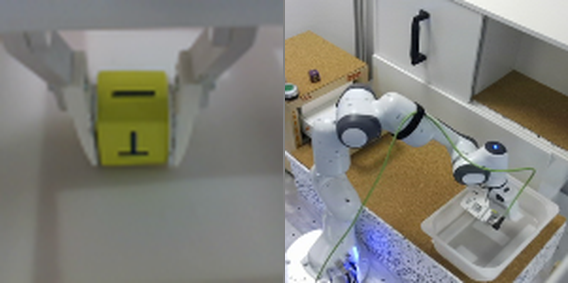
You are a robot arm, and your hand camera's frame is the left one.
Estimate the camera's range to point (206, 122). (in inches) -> 7.6 inches
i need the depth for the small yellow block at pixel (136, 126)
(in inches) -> 6.5 inches
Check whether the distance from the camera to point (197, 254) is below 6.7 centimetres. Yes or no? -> no
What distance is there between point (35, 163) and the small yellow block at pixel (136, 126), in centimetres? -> 5.1 centimetres
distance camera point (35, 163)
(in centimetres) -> 16.7 centimetres
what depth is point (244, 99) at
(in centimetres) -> 20.8 centimetres
